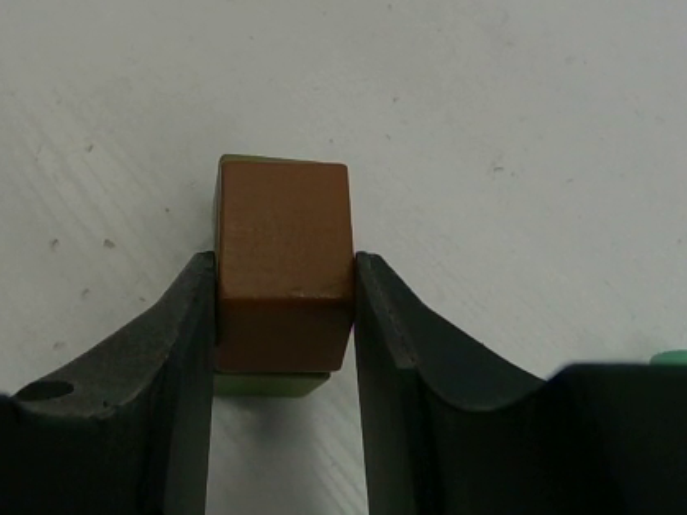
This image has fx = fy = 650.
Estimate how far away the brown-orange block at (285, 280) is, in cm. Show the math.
Physical span ≈ 4.9 cm
Edge pixels: (285, 161), (285, 371)
Span in the image = 371 − 161 = 210 px
Depth = focal length × physical span / span in the image = 650 × 4.9 / 210 = 15.2 cm
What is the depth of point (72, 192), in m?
0.195
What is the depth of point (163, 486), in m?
0.079
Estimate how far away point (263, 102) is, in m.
0.222
